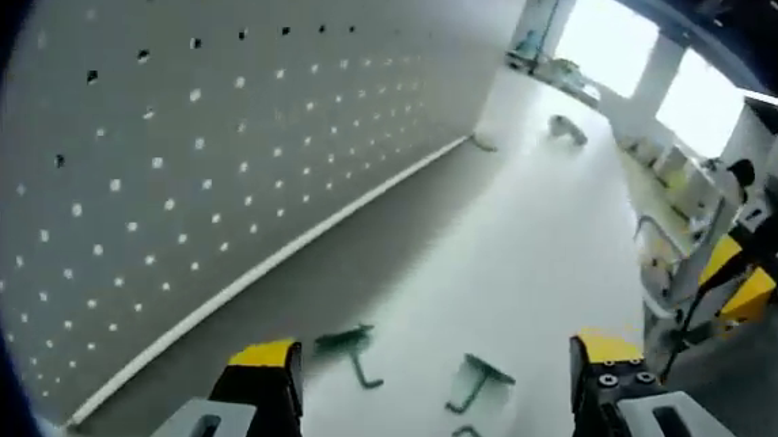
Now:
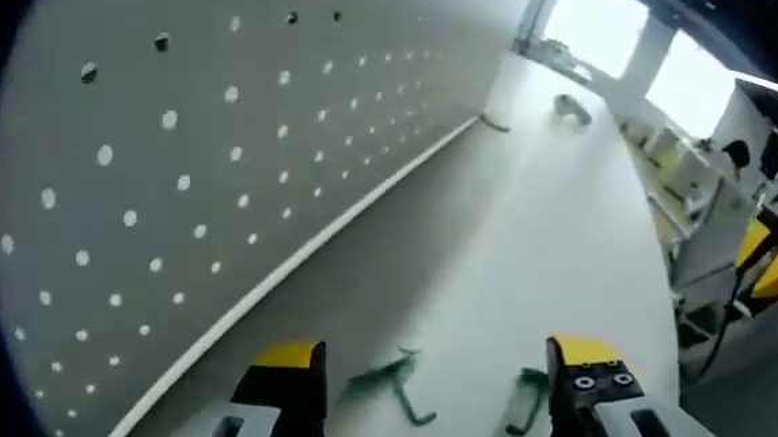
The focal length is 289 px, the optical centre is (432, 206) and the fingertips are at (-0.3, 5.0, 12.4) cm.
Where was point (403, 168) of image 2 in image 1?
[383, 185]
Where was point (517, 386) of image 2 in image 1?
[461, 369]
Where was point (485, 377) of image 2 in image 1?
[435, 361]
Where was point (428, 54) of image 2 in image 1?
[416, 72]
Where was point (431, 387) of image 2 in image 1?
[383, 360]
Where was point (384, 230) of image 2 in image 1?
[360, 235]
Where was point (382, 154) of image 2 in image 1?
[362, 169]
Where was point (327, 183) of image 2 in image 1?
[308, 193]
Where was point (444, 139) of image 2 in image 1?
[428, 158]
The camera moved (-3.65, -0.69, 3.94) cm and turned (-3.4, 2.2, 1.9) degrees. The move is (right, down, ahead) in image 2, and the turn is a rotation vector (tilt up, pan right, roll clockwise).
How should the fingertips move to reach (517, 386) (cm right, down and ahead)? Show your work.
Match in image 1: (461, 369)
Lens distortion: too large to triangulate
Estimated depth ≈ 15.5 cm
Right of the camera ≈ 5.5 cm
Down from the camera ≈ 11.6 cm
From the fingertips = (right, down, depth) − fingertips = (5.5, 11.6, 15.5) − (-0.3, 5.0, 12.4) = (5.8, 6.6, 3.1) cm
Would closing now pinch that exact spot? no
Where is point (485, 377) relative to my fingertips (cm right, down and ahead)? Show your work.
Match in image 1: (435, 361)
Lens distortion: too large to triangulate
Estimated depth ≈ 15.6 cm
Right of the camera ≈ 3.3 cm
Down from the camera ≈ 10.7 cm
From the fingertips = (right, down, depth) − fingertips = (3.3, 10.7, 15.6) − (-0.3, 5.0, 12.4) = (3.6, 5.7, 3.2) cm
Would closing now pinch that exact spot? no
